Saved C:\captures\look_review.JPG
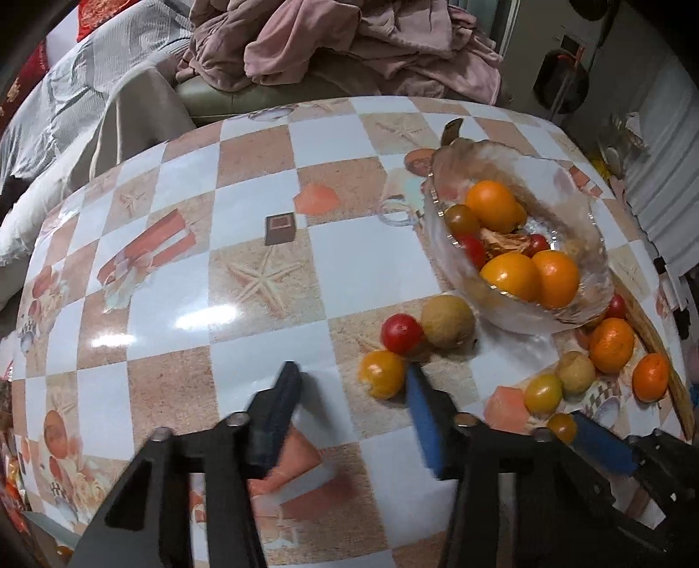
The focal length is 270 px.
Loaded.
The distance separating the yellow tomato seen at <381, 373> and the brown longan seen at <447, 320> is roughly 38 mm.
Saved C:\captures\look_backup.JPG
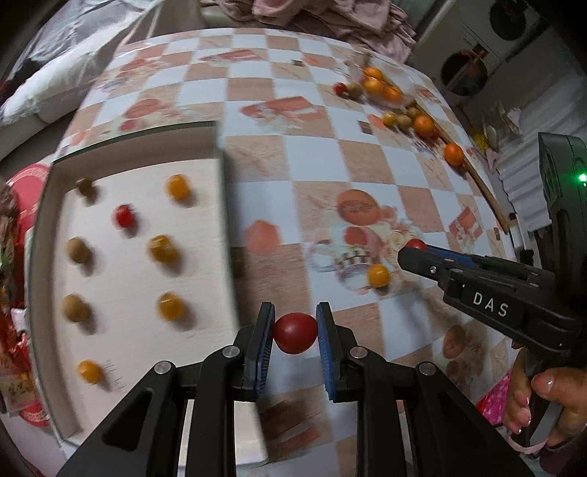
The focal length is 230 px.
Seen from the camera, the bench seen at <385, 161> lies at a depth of 258 mm.
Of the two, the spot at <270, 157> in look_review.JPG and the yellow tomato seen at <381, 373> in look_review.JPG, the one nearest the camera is the yellow tomato seen at <381, 373> in look_review.JPG.
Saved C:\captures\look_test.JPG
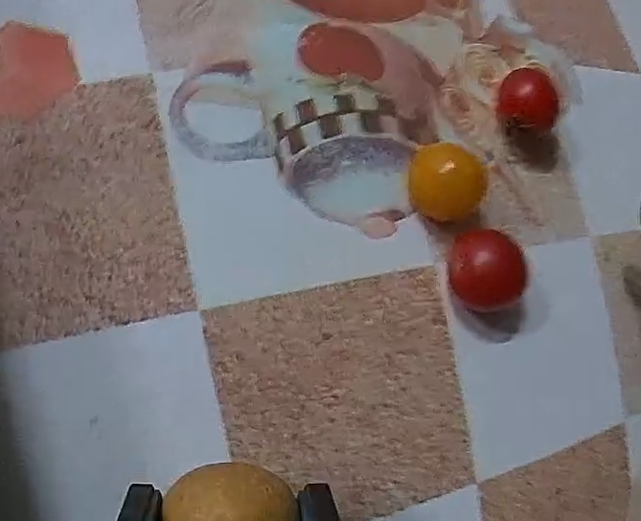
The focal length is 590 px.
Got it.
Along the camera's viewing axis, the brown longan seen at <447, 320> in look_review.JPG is 116 mm out.
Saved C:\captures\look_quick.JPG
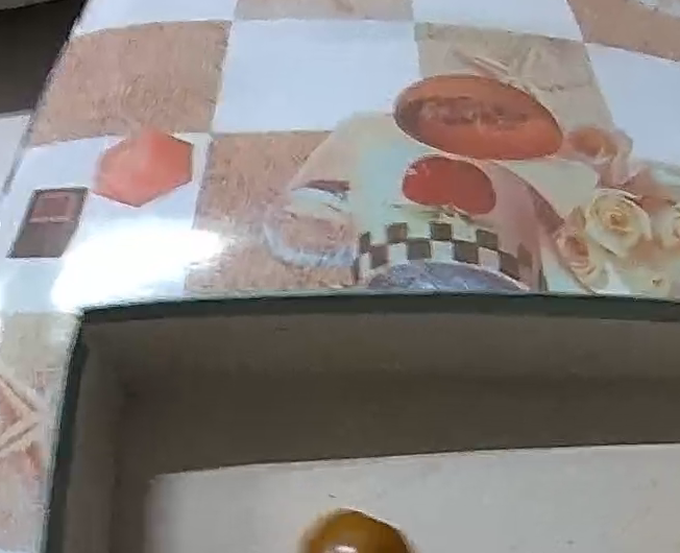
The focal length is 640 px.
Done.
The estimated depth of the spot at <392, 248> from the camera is 172 mm.
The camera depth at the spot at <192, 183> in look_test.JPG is 144 mm.
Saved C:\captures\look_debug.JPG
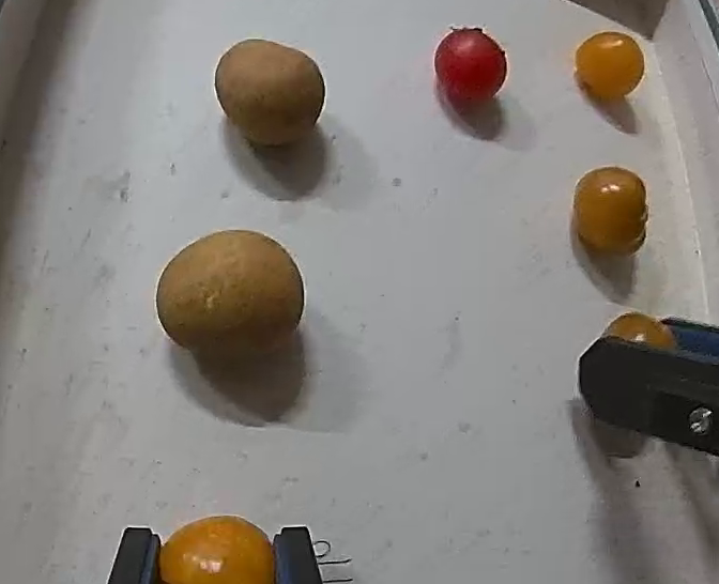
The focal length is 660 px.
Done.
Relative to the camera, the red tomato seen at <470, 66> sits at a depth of 166 mm.
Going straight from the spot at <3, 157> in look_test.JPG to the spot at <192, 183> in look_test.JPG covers 48 mm.
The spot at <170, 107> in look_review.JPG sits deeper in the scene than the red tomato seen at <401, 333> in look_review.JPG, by 319 mm.
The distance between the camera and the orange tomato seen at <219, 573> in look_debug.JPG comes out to 104 mm.
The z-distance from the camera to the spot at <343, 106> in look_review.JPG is 219 mm.
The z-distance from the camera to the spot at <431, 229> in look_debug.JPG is 162 mm.
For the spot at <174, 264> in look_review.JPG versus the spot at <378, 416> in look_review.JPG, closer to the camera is the spot at <378, 416> in look_review.JPG.
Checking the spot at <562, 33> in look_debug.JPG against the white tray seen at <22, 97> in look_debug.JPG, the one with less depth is the white tray seen at <22, 97> in look_debug.JPG.
